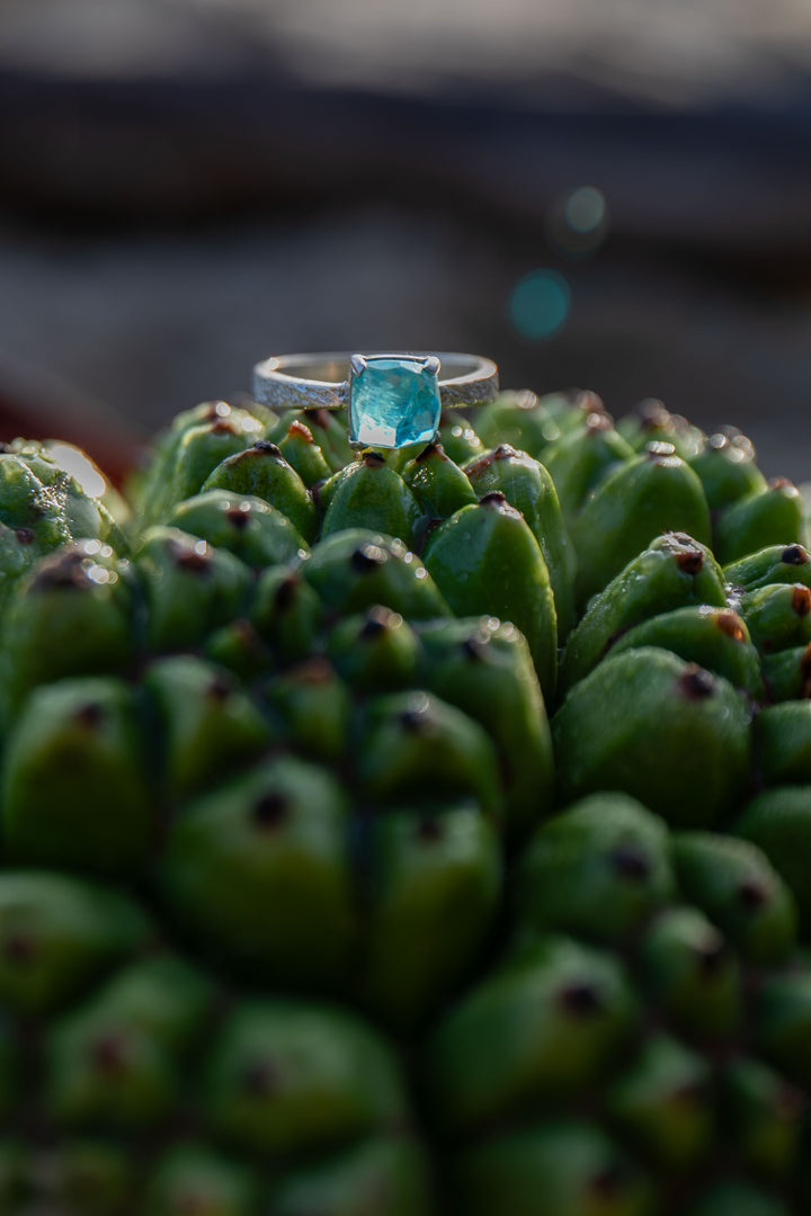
> From end to end, how long is the ring? Measure in centimetres. No need to be exact. Write numbers in words.
Two centimetres
> Where along the depth axis is the ring, counting from the camera? Measure in centimetres. No need to be exact. Write numbers in words.
Fifteen centimetres
> In this picture, how far from the camera is the blue gemstone @ (393,403)? Measure in centimetres. No need to be exact. Write numbers in words.
Fourteen centimetres
